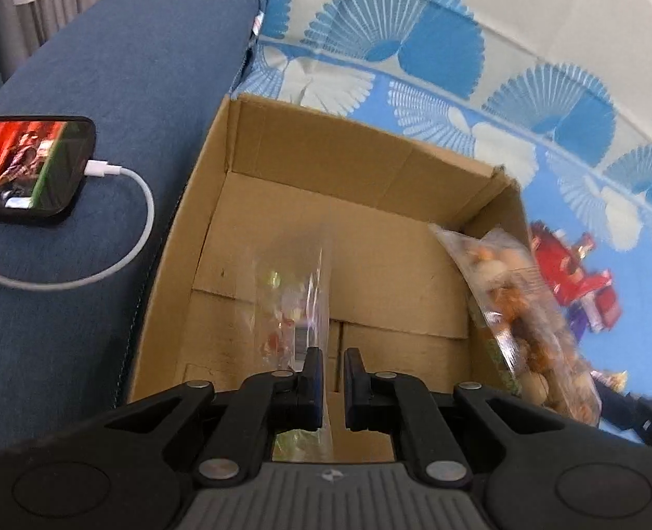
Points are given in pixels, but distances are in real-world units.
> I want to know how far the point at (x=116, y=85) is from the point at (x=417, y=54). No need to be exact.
42 centimetres.
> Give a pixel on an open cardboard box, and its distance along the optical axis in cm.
(x=292, y=158), 35 centimetres
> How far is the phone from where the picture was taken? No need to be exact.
17 centimetres.
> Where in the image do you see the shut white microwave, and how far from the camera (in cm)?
I can't see the shut white microwave here.
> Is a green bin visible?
No.
